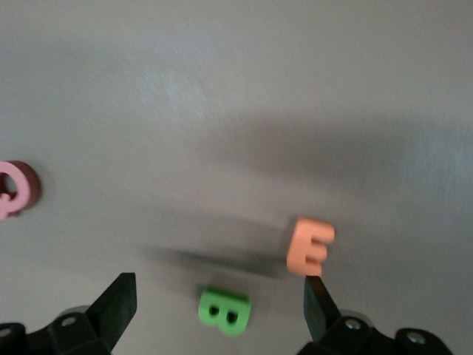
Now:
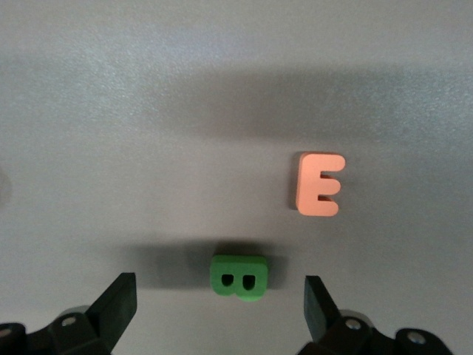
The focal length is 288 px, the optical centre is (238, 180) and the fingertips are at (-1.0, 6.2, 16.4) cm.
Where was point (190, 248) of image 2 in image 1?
[188, 273]
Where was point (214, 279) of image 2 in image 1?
[202, 308]
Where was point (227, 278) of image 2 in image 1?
[214, 309]
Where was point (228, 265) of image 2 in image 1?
[217, 297]
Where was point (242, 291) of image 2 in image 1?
[224, 324]
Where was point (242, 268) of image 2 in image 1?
[228, 303]
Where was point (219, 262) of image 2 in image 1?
[210, 293]
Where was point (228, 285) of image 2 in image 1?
[213, 316]
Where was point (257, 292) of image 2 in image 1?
[237, 328]
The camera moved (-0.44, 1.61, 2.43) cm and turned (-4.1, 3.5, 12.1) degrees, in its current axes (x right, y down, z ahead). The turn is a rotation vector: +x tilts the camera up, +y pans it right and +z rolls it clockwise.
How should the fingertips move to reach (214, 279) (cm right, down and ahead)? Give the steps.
Same point in image 1: (202, 308)
Lens distortion: small, but there's too little parallax to triangulate reliably
Depth: about 15.7 cm
Right of the camera = (x - centre x) * depth / focal length = (214 - 238) * 15.7 / 288 = -1.3 cm
Down from the camera = (y - centre y) * depth / focal length = (279 - 180) * 15.7 / 288 = 5.4 cm
Offset = (right, down, depth) - fingertips = (-1.3, 5.4, 15.7) - (-1.0, 6.2, 16.4) = (-0.3, -0.8, -0.7) cm
Between the fingers? yes
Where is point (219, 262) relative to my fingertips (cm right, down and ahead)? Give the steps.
Same point in image 1: (210, 293)
Lens distortion: small
With the camera's turn undone = (210, 293) rotated by (4.1, -3.5, -12.1) degrees = (215, 276)
Parallax in y = 276 - 262 = 14 px
Pixels from centre = 276 - 180 = 96 px
Depth = (focal length * move down - pixels from centre * move ahead) / parallax = (288 * 1.61 - 96 * 2.43) / 14 = (463.68 - 233.28) / 14 = 230.4 / 14 = 16.5 cm
Right of the camera = (x - centre x) * depth / focal length = (219 - 238) * 16.5 / 288 = -1.1 cm
Down from the camera = (y - centre y) * depth / focal length = (262 - 180) * 16.5 / 288 = 4.7 cm
Offset = (right, down, depth) - fingertips = (-1.1, 4.7, 16.5) - (-1.0, 6.2, 16.4) = (-0.1, -1.5, 0.1) cm
Between the fingers? maybe
